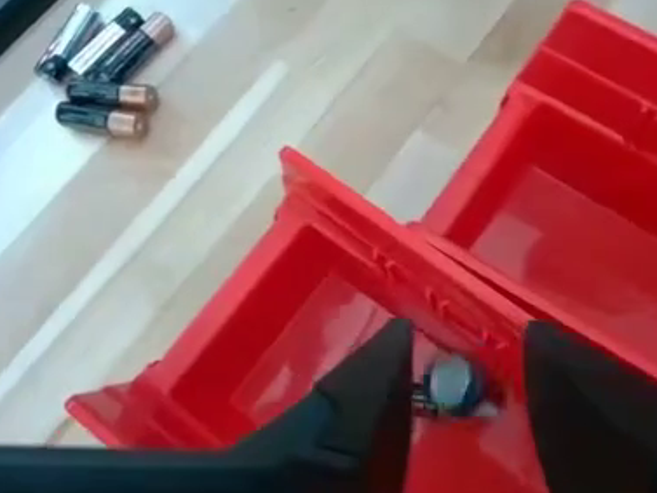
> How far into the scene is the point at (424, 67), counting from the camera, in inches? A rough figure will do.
12 inches
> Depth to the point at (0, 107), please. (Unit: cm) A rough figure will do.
35 centimeters
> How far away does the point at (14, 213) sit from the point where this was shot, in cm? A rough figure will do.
33 centimeters
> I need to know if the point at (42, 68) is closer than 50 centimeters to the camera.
yes
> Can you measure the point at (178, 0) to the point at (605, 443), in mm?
361 millimeters
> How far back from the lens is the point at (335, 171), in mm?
300 millimeters
